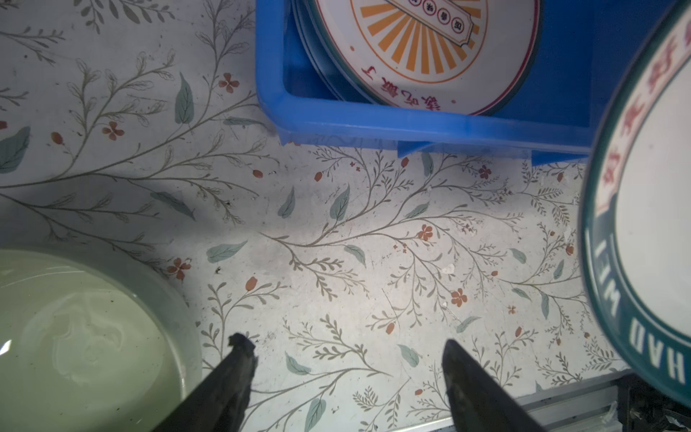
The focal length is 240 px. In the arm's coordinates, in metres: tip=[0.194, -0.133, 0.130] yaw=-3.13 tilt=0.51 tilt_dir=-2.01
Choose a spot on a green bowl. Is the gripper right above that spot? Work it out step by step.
Green bowl: at (75, 337)
Going straight down, the gripper lands at: (310, 277)
Gap right in the picture ≈ -0.167 m
Gap up in the picture ≈ -0.030 m
Picture right, in the arm's axes = (cos(yaw), sin(yaw)) = (cos(-3.13), sin(-3.13)) = (-1.000, -0.012)
Picture up, in the arm's axes = (-sin(yaw), cos(yaw)) = (0.012, -1.000)
Move = gap right × picture right + gap up × picture up = -0.167 × (-1.000, -0.012) + (-0.030) × (0.012, -1.000) = (0.167, 0.032) m
New position = tip + move = (0.194, -0.133) + (0.167, 0.032) = (0.361, -0.101) m
Length of the move = √(0.167² + 0.032²) = 0.170 m
Lined up (within 0.02 m)? 0.170 ≥ 0.02, so no
